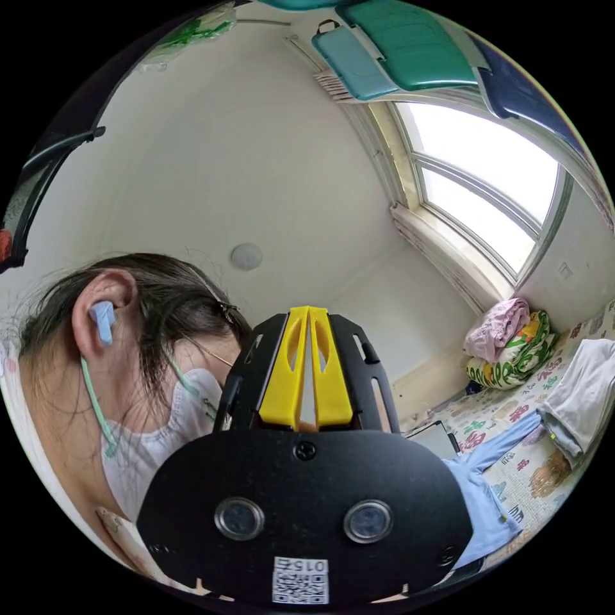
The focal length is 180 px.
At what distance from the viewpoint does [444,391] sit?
4006 millimetres

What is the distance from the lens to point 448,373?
13.734 feet

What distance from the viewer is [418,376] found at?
15.744 feet

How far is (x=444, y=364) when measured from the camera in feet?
14.35
